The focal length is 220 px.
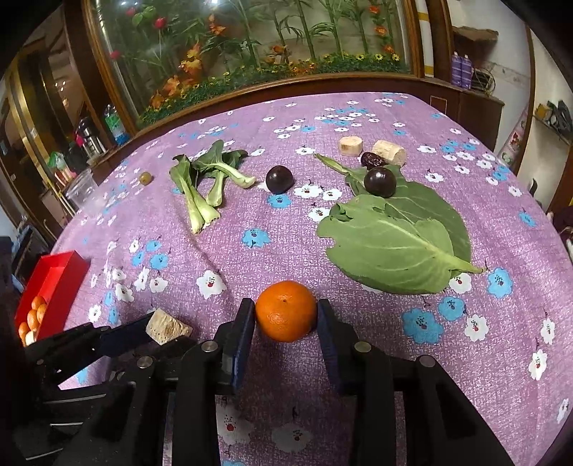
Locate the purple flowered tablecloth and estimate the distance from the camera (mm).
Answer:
(412,382), 60 mm

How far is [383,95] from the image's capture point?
391 mm

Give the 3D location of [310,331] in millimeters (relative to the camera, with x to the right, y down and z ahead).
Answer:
(15, 46, 114)

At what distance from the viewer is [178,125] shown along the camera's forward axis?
1.072 metres

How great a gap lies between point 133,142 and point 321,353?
1612 millimetres

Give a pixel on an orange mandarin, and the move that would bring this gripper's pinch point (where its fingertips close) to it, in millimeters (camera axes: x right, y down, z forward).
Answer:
(285, 310), offset (0, -5, -22)

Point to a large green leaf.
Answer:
(394, 244)

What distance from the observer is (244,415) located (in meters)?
0.095

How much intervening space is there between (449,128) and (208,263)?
40.5 centimetres

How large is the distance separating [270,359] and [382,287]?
0.267ft

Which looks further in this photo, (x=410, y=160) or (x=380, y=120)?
(x=380, y=120)

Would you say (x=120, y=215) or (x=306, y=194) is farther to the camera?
(x=120, y=215)

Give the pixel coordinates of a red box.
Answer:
(54,283)

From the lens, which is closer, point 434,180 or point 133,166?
point 434,180

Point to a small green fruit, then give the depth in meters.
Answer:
(145, 178), 0.321 meters

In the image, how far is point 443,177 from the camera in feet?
0.597

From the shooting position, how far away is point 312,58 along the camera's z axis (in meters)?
0.848

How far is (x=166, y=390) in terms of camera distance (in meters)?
0.061

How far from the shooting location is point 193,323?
0.454 ft

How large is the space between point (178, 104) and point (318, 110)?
110.9cm

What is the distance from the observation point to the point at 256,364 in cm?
11.5

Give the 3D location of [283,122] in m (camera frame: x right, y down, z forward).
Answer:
(0.000, -0.231, 0.360)
